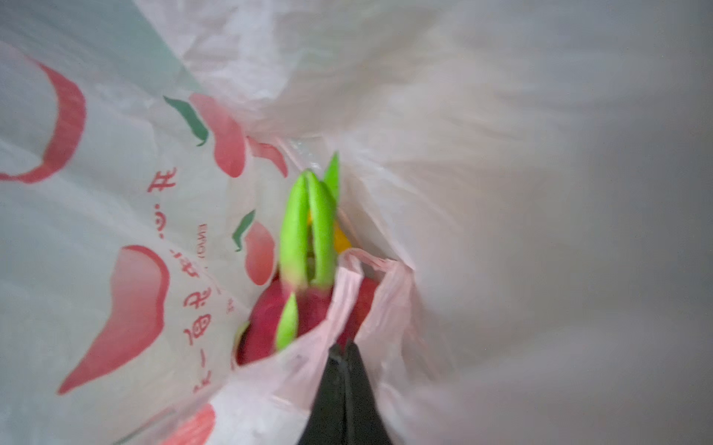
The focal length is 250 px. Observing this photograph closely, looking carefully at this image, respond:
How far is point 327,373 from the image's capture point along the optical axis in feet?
0.25

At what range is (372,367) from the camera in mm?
141

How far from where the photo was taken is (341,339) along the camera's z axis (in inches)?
4.94

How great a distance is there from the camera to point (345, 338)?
125mm

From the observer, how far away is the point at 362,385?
71 mm
